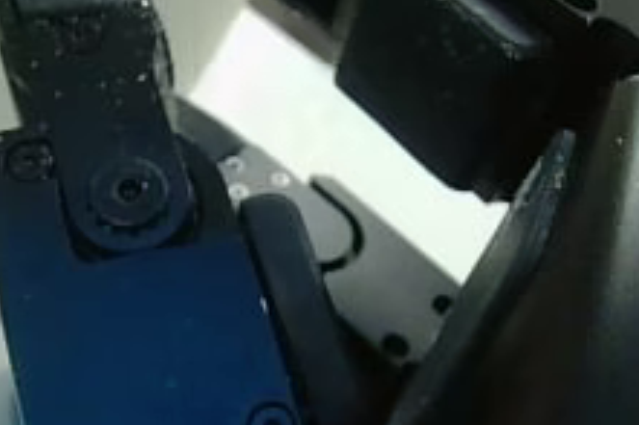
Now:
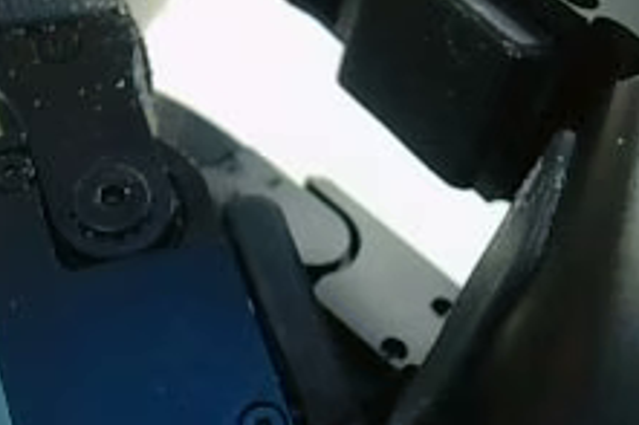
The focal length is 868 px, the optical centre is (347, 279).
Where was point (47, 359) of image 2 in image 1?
on the gripper
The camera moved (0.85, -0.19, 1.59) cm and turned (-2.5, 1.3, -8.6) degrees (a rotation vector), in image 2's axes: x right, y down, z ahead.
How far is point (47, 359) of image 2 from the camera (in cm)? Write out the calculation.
Match in image 1: it moves with the camera, so can't triangulate
Estimated depth ≈ 7.2 cm
